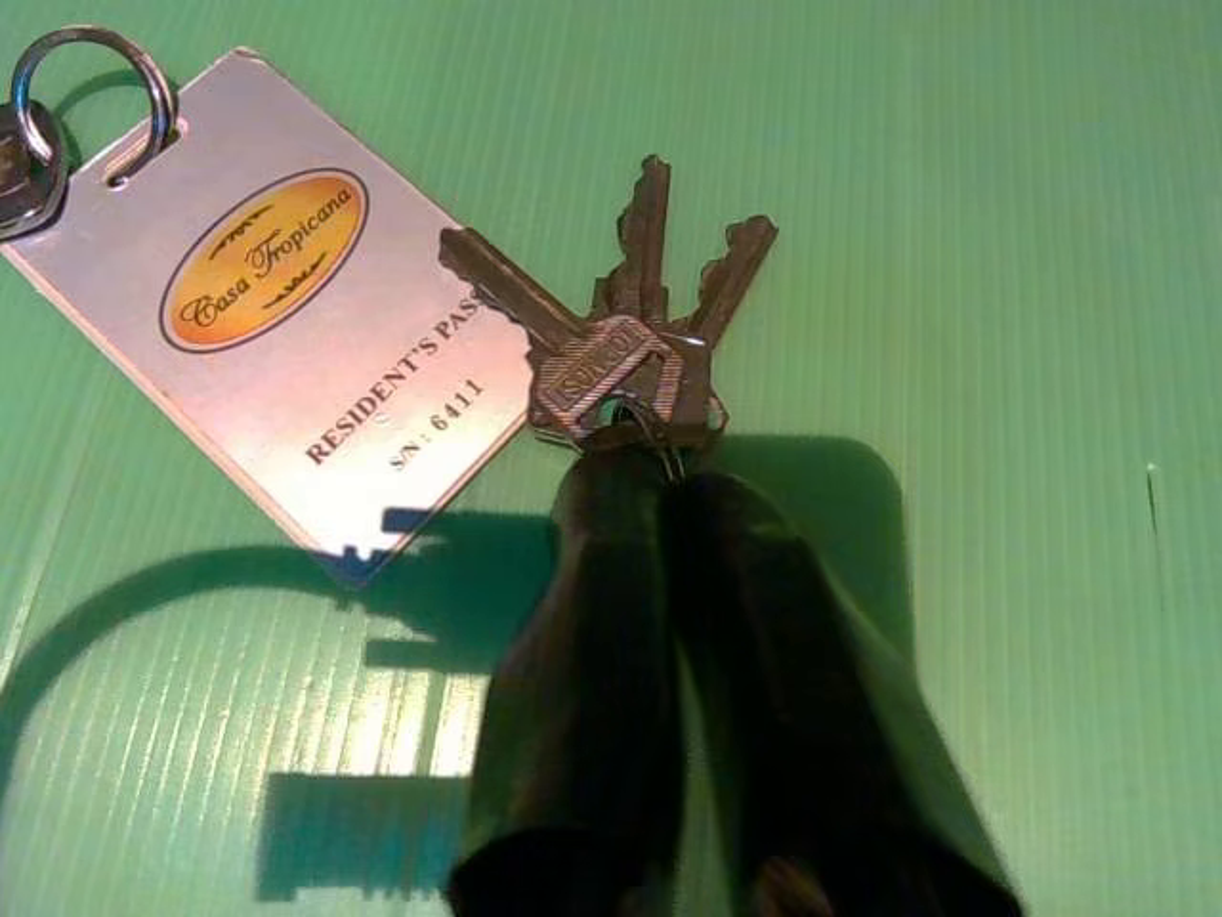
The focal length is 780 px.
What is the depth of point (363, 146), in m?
0.126
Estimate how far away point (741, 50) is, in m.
0.133
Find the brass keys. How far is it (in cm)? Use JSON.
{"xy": [611, 314], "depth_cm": 11.5}
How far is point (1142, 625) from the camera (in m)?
0.105
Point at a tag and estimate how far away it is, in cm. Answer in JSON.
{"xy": [285, 306], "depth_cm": 11.6}
